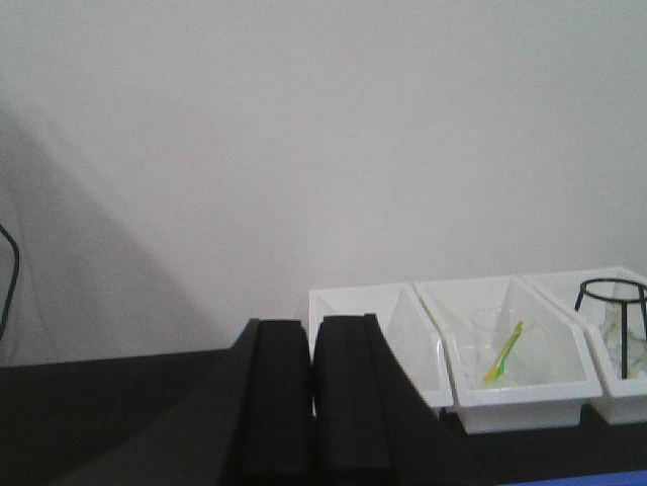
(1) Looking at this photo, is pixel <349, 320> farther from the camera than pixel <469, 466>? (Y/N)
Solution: Y
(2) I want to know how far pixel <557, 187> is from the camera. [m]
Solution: 0.785
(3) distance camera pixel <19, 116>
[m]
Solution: 0.760
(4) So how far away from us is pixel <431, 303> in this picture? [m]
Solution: 0.682
